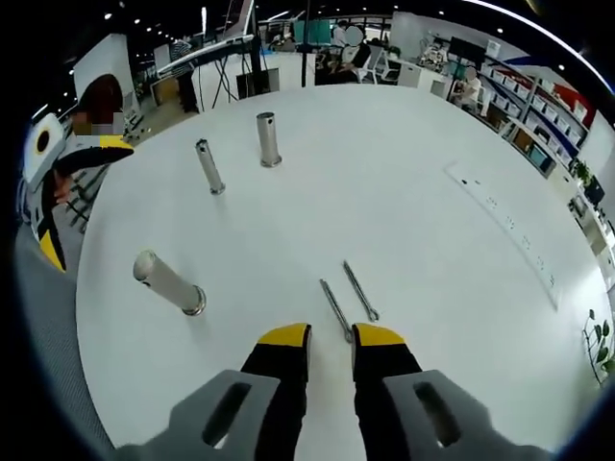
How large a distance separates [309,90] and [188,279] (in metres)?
0.54

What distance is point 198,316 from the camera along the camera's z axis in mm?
135

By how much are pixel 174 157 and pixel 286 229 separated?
0.27m

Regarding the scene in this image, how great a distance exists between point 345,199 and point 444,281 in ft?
0.43

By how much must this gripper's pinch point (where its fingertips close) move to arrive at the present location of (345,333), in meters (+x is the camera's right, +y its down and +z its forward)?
(0.015, 0.012, 0.012)

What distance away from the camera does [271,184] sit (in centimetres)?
22.2

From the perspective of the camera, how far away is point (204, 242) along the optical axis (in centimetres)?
17.5

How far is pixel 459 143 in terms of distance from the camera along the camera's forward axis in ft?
1.14

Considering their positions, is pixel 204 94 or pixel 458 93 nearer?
pixel 204 94

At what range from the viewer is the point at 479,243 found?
0.19 meters

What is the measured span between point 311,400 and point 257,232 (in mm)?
151

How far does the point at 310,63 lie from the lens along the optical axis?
1393 millimetres

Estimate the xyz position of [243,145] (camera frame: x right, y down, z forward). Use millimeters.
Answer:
(-117, -137, 275)

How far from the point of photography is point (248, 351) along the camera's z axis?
0.409 feet

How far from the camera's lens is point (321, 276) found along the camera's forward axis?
0.16 meters

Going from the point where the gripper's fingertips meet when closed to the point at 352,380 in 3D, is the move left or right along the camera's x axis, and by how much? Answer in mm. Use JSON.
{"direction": "right", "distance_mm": 19}

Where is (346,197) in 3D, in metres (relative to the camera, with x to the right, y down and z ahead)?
(0.029, -0.040, 0.216)

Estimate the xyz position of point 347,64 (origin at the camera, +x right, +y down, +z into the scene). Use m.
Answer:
(0.296, -1.831, 1.603)

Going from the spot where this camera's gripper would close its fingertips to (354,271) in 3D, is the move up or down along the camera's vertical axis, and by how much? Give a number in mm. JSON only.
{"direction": "up", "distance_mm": 31}

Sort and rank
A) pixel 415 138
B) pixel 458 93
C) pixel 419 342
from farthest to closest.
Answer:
1. pixel 458 93
2. pixel 415 138
3. pixel 419 342

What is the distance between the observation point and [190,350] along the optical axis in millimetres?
118

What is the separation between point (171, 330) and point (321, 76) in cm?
231.7

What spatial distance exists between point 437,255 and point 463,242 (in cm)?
4.9

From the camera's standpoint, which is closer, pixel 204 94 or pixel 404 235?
pixel 404 235

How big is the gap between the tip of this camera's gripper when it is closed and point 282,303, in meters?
0.04

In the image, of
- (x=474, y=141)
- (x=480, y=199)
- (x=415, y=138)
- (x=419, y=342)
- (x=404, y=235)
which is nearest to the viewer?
(x=419, y=342)

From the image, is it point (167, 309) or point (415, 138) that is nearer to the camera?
point (167, 309)
